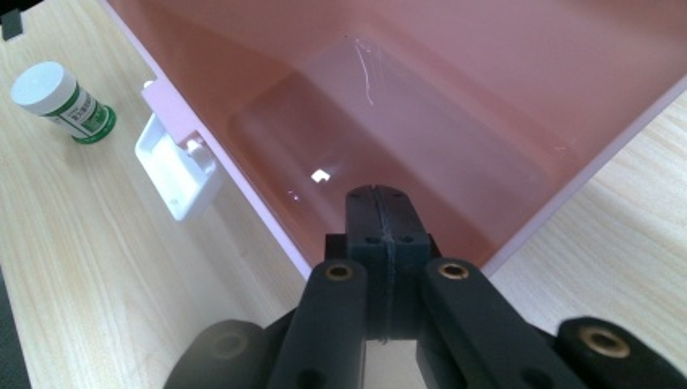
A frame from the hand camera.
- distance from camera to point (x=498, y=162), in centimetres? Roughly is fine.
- approximately 23 cm
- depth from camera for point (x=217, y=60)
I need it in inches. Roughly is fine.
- approximately 9 in
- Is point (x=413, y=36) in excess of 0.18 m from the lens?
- yep
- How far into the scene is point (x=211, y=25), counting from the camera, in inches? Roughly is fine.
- approximately 9 in
